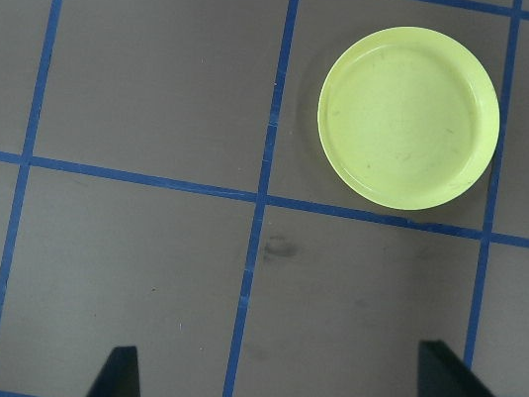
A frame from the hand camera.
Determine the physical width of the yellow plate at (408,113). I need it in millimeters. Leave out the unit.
184
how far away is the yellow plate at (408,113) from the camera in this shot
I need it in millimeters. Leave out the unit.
474
